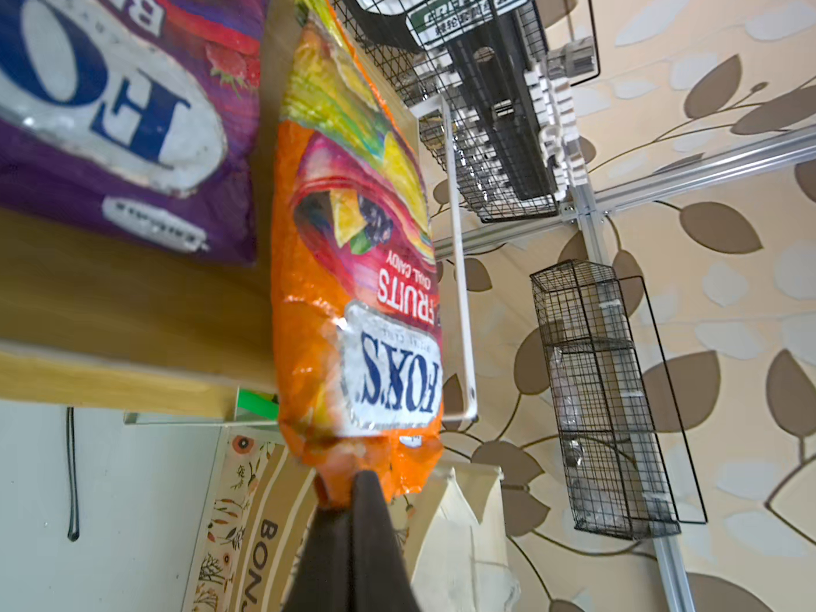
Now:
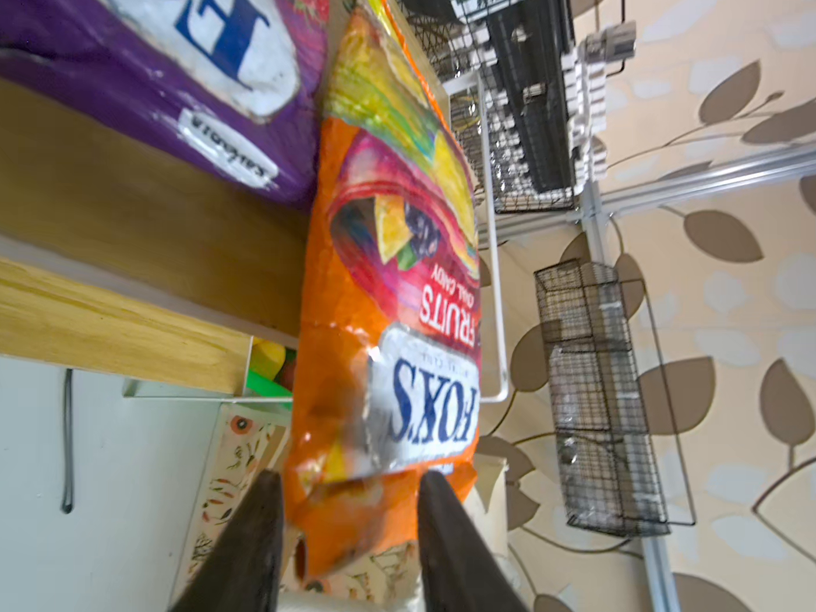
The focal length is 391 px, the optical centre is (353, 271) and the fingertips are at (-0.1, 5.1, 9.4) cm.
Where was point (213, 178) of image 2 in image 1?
[145, 248]
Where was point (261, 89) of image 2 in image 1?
[183, 166]
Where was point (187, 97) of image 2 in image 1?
[107, 188]
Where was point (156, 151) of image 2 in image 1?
[88, 232]
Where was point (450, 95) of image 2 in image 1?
[419, 116]
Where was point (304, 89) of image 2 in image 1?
[232, 154]
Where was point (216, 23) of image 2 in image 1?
[132, 117]
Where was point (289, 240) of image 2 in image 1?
[235, 290]
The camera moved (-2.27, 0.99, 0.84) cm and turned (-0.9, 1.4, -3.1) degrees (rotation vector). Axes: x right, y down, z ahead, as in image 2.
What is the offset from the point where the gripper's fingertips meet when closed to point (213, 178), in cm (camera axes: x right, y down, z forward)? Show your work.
Same point in image 1: (145, 248)
Lens distortion: small
With the camera's turn undone = (145, 248) rotated by (0.9, -1.4, 3.1) degrees = (134, 230)
Parallax in x = 134 - 213 = -79 px
Pixels from centre = 134 - 353 = -219 px
Depth = (focal length * move right - pixels from centre * move ahead) / parallax = (391 * (-2.27) - (-219) * 0.84) / (-79) = (-887.57 - (-183.96)) / (-79) = -703.61 / (-79) = 8.9 cm
Right of the camera = (x - centre x) * depth / focal length = (213 - 353) * 8.9 / 391 = -3.2 cm
Down from the camera = (y - centre y) * depth / focal length = (178 - 271) * 8.9 / 391 = -2.1 cm
From the fingertips = (right, down, depth) - fingertips = (-3.2, -2.1, 8.9) - (-0.1, 5.1, 9.4) = (-3.1, -7.2, -0.5) cm
Between the fingers? no
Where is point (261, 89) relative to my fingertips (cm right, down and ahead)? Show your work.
Same point in image 1: (183, 166)
Lens distortion: small
With the camera's turn undone = (183, 166) rotated by (0.9, -1.4, 3.1) degrees = (177, 149)
Parallax in x = 177 - 261 = -84 px
Pixels from centre = 177 - 353 = -176 px
Depth = (focal length * move right - pixels from centre * move ahead) / parallax = (391 * (-2.27) - (-176) * 0.84) / (-84) = (-887.57 - (-147.84)) / (-84) = -739.73 / (-84) = 8.8 cm
Right of the camera ~ -2.1 cm
Down from the camera ~ -3.9 cm
From the fingertips = (right, down, depth) - fingertips = (-2.1, -3.9, 8.8) - (-0.1, 5.1, 9.4) = (-2.0, -9.0, -0.6) cm
Between the fingers? no
